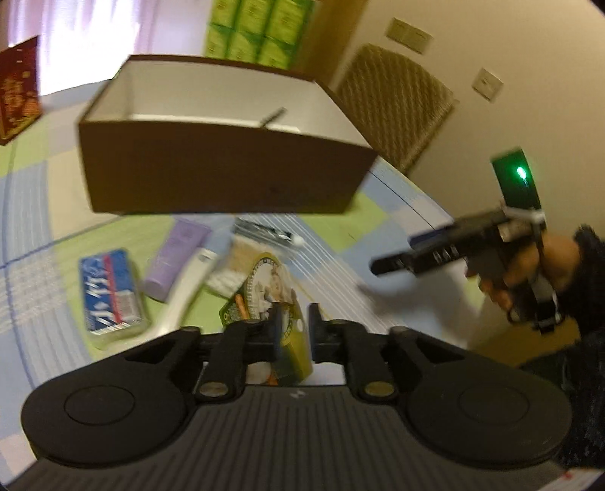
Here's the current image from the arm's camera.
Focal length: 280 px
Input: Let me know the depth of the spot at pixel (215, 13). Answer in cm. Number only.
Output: 53.1
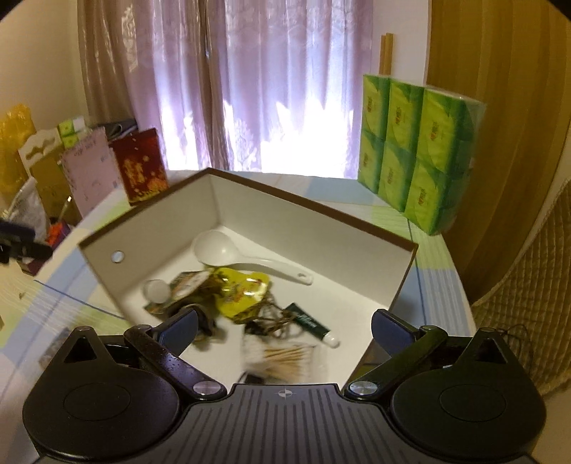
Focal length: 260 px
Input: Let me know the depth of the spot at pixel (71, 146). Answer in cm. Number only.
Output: 86.1
